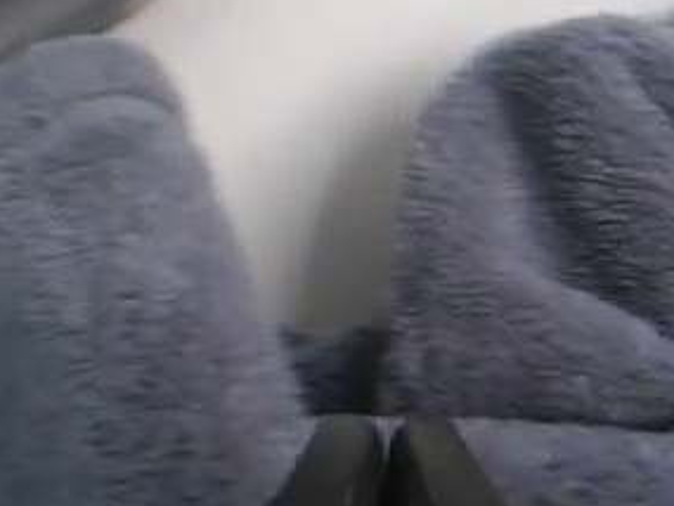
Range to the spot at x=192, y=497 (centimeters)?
Around 16.5 centimeters.

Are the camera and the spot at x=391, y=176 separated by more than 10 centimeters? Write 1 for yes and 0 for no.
1

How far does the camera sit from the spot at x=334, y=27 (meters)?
Around 0.272 meters.

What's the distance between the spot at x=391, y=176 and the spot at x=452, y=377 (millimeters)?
Around 73 millimeters.

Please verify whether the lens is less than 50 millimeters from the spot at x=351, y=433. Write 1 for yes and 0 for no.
0

